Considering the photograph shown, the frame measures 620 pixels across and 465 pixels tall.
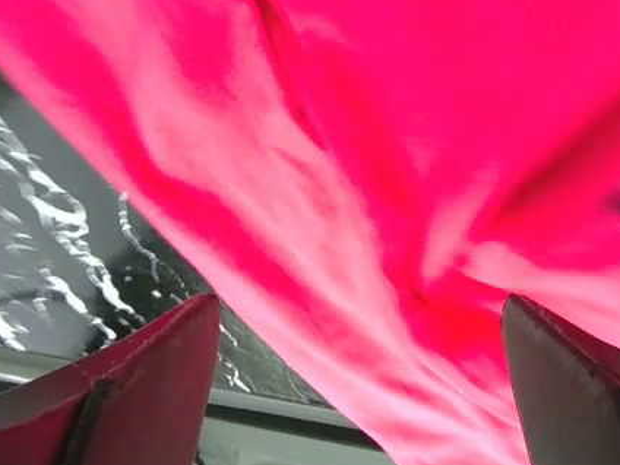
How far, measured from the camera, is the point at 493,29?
0.137 m

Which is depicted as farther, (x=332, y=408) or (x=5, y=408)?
(x=332, y=408)

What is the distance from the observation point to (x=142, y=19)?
16.8 cm

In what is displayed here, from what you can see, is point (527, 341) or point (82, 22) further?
point (82, 22)

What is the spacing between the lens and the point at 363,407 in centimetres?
27.5

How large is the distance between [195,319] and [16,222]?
0.623ft

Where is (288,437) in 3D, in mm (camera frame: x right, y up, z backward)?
(-13, -126, -353)

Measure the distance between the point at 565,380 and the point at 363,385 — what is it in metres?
0.163

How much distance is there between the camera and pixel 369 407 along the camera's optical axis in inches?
10.74

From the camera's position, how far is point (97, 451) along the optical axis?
8.7 centimetres

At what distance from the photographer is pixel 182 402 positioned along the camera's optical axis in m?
0.124

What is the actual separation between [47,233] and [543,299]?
0.225m

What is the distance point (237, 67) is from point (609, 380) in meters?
0.127

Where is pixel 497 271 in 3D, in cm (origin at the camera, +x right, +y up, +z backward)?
(5.9, -1.2, -17.5)

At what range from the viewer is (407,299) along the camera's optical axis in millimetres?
202

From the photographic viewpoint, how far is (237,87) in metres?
0.171

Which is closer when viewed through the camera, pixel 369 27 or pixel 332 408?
pixel 369 27
